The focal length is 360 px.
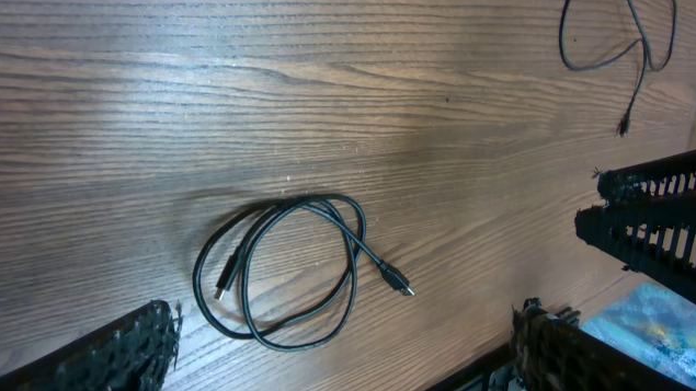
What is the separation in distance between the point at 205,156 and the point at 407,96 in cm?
17.7

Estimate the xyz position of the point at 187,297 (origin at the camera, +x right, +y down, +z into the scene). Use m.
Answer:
(-0.113, 0.072, 0.250)

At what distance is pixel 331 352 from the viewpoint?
33.5 cm

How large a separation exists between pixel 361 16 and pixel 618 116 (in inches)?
19.28

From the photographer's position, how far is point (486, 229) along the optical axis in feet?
1.39

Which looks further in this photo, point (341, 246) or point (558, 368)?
point (341, 246)

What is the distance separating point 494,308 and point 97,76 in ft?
1.60

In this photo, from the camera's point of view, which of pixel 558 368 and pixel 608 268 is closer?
pixel 558 368

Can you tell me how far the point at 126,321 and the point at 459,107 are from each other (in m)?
0.34

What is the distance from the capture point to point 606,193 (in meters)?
0.26

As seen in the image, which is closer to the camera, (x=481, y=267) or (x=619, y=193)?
(x=619, y=193)

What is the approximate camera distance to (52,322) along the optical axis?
210 millimetres

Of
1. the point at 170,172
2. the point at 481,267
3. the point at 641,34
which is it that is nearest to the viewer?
the point at 170,172

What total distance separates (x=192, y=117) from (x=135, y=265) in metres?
0.10

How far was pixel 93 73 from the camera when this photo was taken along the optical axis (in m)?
0.20

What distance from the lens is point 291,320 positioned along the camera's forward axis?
0.30 meters

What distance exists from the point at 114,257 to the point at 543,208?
488mm

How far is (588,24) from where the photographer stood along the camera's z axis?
442 millimetres

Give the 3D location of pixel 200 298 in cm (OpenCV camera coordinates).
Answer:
(-10.2, 7.1, 24.6)

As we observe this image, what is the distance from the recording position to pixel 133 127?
21.0 centimetres

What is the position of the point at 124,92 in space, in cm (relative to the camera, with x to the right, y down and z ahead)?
(-12.9, -5.9, 20.4)

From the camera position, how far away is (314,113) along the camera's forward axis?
0.887 ft

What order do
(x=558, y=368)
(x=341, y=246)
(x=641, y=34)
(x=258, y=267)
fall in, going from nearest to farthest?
(x=558, y=368)
(x=258, y=267)
(x=341, y=246)
(x=641, y=34)
